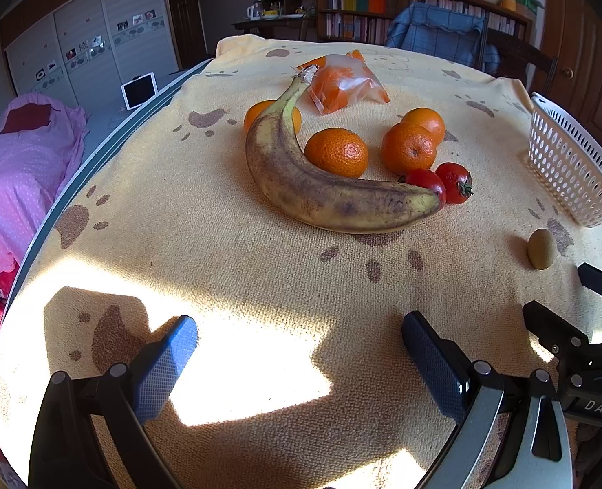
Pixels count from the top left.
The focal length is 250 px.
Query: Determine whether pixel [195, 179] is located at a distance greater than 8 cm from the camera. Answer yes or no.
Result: yes
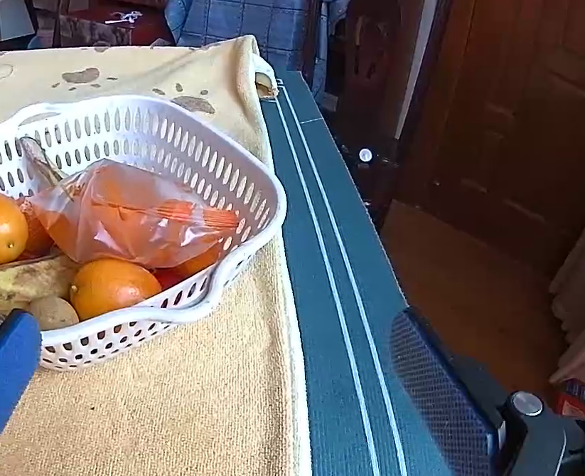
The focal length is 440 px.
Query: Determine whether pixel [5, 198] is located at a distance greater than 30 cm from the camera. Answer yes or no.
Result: no
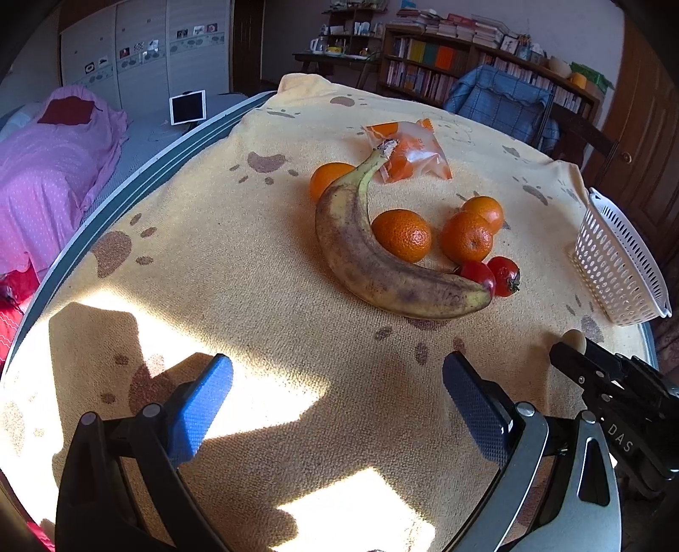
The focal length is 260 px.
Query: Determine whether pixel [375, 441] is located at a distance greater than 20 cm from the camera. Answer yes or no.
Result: no
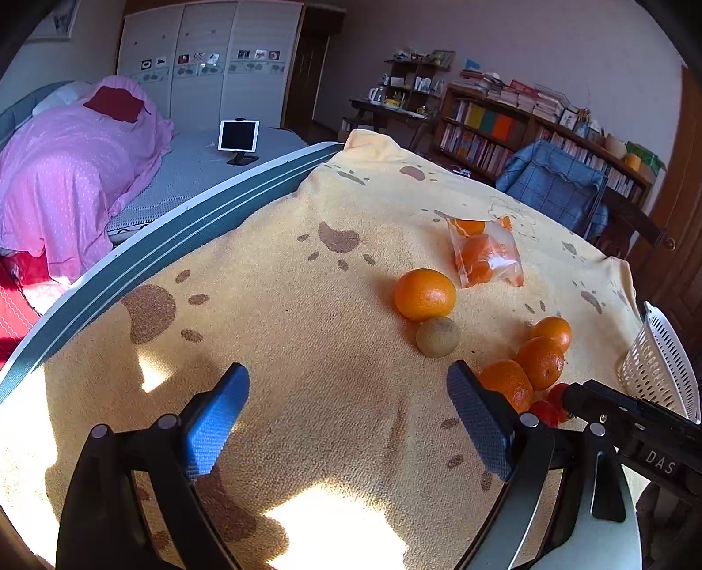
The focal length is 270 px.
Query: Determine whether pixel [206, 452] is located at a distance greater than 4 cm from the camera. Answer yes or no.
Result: yes
